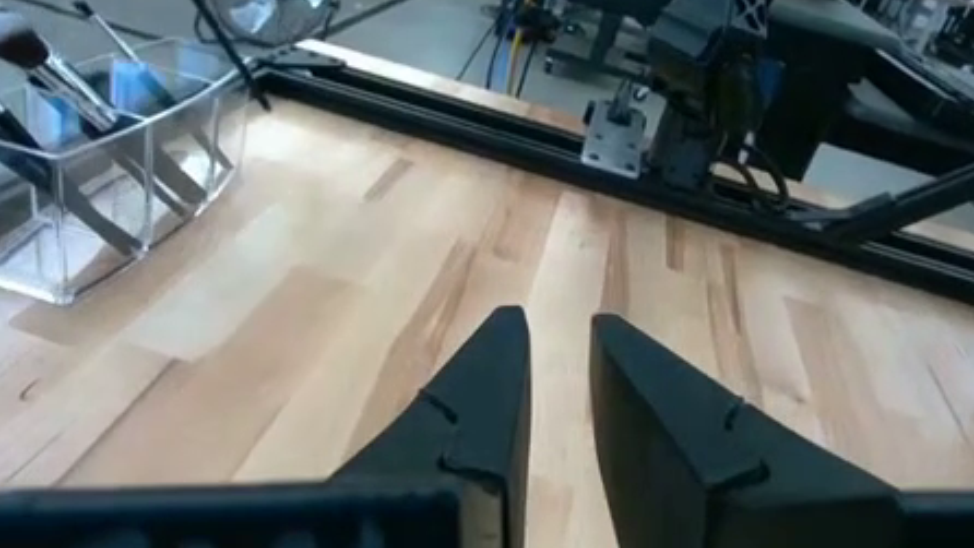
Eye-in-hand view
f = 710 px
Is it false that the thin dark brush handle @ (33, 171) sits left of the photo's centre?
No.
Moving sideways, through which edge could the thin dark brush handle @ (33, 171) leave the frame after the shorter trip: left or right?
Left.
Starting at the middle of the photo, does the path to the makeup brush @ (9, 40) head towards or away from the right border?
Away from.
